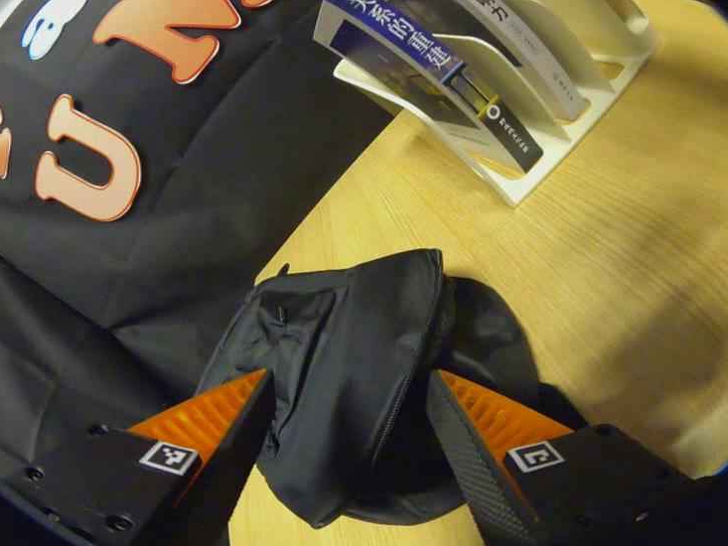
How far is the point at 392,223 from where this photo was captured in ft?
1.414

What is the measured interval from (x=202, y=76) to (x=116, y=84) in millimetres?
192

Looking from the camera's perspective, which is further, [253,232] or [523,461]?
[253,232]

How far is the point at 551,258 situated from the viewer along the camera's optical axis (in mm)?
209

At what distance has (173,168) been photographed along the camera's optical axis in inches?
22.63

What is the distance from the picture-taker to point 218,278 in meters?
0.817

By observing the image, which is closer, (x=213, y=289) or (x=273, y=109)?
(x=273, y=109)

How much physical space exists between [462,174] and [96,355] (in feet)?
3.685

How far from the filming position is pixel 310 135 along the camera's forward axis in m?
0.610

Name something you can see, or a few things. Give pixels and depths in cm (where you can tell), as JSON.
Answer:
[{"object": "black cloth wall", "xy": [188, 186], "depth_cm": 61.8}, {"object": "black schoolbag", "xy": [347, 354]}, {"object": "wooden table", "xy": [664, 245]}, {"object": "cream bookshelf", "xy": [585, 7]}]

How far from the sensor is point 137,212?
633 mm

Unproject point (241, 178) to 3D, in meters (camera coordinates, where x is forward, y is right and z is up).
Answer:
(0.637, -0.270, 0.237)

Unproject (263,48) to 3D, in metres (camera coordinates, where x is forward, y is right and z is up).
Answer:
(0.436, -0.184, 0.482)

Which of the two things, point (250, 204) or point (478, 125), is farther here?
point (250, 204)

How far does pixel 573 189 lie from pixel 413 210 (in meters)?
0.217

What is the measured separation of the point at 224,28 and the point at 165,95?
191 millimetres

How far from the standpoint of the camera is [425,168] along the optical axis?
43.3 centimetres

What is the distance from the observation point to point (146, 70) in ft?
1.240
